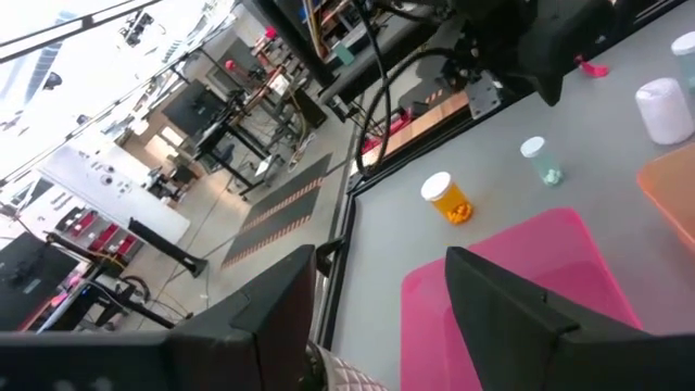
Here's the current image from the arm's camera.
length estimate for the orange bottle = 0.08m.
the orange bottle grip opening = 0.04m.
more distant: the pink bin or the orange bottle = The orange bottle.
